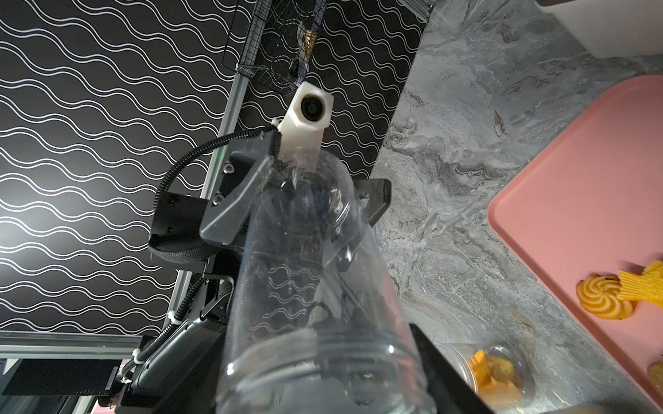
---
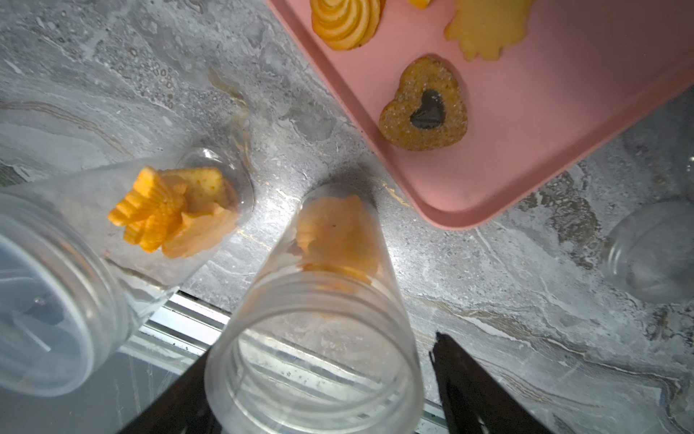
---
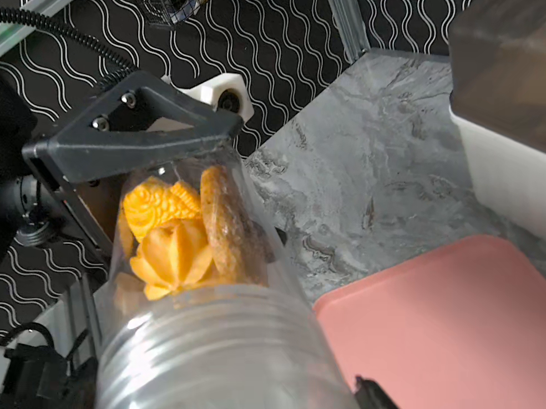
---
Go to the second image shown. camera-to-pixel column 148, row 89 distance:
165 millimeters
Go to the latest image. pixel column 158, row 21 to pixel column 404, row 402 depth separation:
228 millimeters
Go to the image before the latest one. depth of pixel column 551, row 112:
150 millimeters
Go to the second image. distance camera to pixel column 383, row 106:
156 millimeters
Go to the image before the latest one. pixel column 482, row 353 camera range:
215 millimeters
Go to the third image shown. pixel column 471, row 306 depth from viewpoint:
391 millimeters
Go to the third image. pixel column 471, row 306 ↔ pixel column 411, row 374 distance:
86 millimeters
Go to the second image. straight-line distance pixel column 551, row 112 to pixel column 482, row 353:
186 millimeters
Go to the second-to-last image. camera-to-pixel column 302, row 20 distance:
143 millimeters
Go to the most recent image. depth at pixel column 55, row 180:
180 millimeters
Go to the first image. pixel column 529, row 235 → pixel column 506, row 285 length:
70 millimeters
